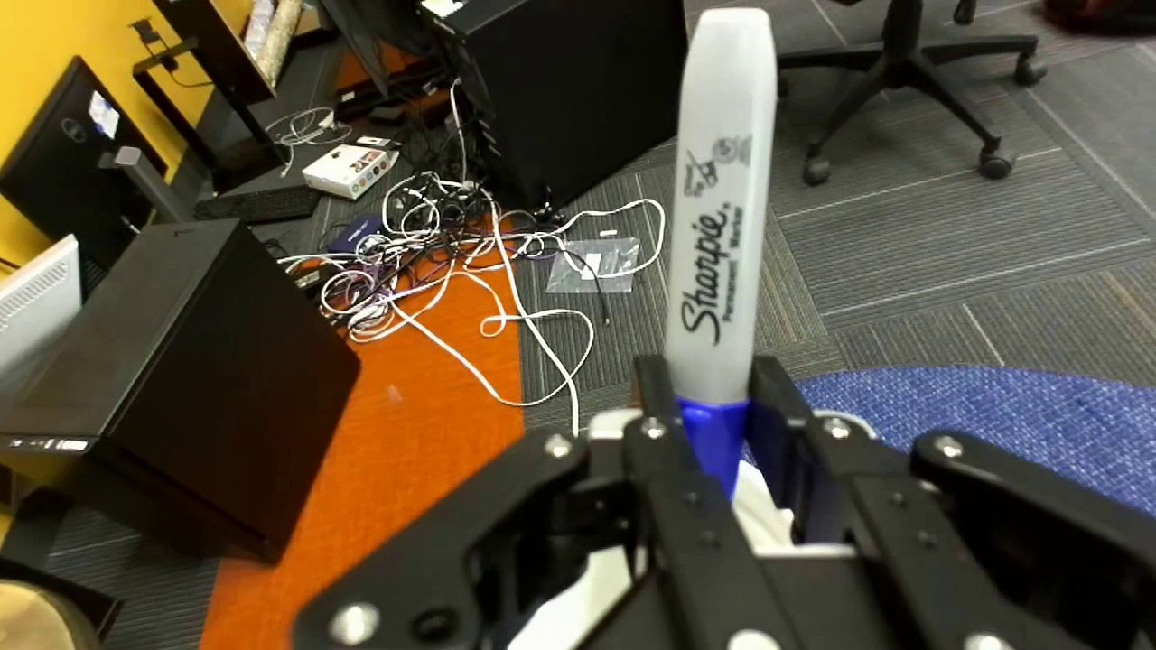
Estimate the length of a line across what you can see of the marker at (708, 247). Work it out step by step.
Physical size ≈ 2.0 cm
Edge pixels: (671, 244), (761, 252)
Size in the image = √((761 − 671)² + (252 − 244)²) = 90 px
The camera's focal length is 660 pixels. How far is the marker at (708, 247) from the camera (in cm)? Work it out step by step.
Depth = focal length × physical size ÷ size in the image = 660 × 2.0 ÷ 90 = 14.7 cm
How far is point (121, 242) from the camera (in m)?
1.463
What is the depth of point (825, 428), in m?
0.128
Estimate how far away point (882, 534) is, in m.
0.090
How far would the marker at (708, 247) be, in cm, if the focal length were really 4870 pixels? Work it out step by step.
Depth = focal length × physical size ÷ size in the image = 4870 × 2.0 ÷ 90 = 108.2 cm
